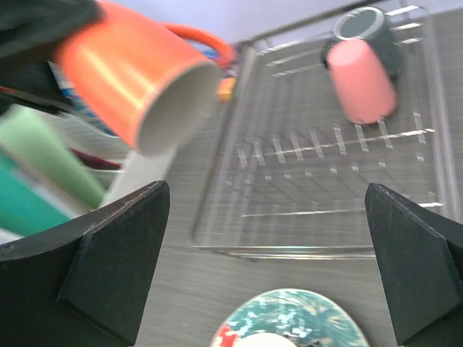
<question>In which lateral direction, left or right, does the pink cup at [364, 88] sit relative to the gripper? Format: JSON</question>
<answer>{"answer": "right"}</answer>
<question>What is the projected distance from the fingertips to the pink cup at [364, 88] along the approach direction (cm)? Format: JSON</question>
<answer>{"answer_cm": 28.5}</answer>
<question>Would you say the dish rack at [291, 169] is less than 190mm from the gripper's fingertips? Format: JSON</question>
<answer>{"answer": false}</answer>
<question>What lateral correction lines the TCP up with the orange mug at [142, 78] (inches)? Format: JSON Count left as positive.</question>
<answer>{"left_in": 2.9}</answer>
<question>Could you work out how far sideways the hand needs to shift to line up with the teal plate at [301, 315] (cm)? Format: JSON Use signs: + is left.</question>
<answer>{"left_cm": -3.7}</answer>
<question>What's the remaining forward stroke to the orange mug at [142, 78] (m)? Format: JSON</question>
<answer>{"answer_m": 0.081}</answer>
